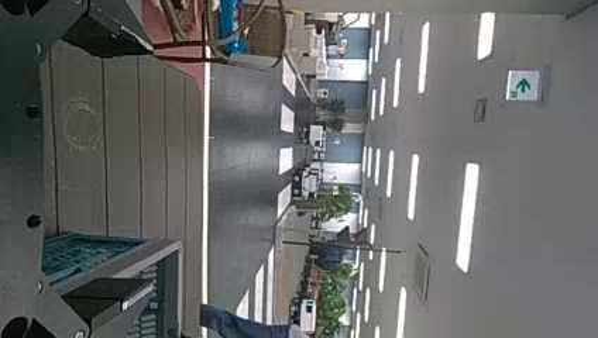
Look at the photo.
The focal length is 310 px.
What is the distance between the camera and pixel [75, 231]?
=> Approximately 454mm.
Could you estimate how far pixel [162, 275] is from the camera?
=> Somewhere near 402mm.
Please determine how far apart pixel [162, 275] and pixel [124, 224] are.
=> About 201mm, straight-line.
